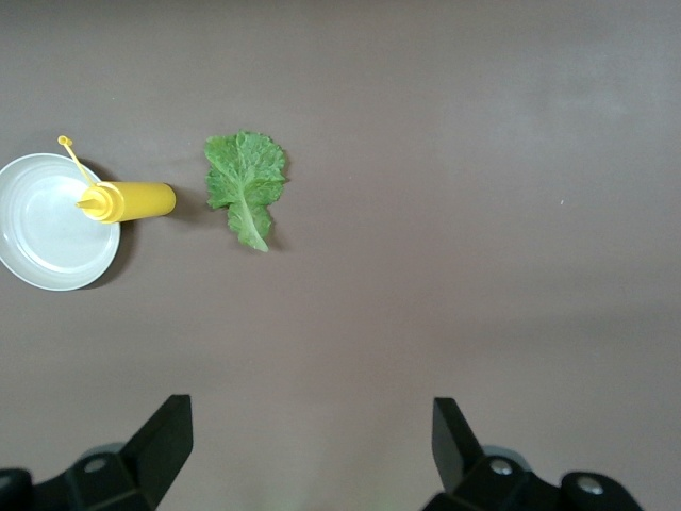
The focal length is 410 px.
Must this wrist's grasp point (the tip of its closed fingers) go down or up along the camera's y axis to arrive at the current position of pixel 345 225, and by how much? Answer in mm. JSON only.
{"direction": "up", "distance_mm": 106}

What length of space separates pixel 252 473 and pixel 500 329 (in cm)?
45.3

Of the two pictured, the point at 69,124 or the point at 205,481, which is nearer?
the point at 69,124

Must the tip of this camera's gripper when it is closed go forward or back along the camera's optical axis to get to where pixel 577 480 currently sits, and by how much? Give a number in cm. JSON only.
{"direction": "back", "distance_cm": 6.6}

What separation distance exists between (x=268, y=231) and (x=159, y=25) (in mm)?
320

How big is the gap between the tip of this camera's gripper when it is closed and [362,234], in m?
0.441

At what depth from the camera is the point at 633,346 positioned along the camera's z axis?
600 millimetres

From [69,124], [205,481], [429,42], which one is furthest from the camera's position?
[205,481]

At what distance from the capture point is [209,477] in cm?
66.7

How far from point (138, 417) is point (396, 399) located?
0.413 meters

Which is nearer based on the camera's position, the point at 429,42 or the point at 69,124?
the point at 429,42

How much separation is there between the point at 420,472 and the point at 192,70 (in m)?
0.690

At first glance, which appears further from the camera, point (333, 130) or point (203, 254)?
point (203, 254)

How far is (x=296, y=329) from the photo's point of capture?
0.621 m

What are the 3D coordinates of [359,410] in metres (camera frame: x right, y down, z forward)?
(0.024, 0.237, 0.636)

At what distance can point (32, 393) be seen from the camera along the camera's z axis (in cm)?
65.8

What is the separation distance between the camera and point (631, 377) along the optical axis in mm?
608

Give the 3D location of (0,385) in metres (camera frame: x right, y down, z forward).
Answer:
(-0.552, 0.207, 0.658)

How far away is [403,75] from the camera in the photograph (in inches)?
21.95

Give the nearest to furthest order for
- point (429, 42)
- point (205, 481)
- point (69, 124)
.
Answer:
point (429, 42) < point (69, 124) < point (205, 481)

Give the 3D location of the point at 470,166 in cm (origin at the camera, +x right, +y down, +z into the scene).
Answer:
(17.7, -12.6, 57.2)

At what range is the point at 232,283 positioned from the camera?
61.5 cm

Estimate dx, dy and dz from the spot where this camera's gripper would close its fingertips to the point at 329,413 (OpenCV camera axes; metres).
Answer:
(-0.011, 0.183, 0.475)

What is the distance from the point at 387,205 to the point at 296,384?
0.306 metres

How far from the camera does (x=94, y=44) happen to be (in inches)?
22.41

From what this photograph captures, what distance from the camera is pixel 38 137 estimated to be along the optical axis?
59.4 centimetres

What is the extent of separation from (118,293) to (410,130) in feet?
1.628
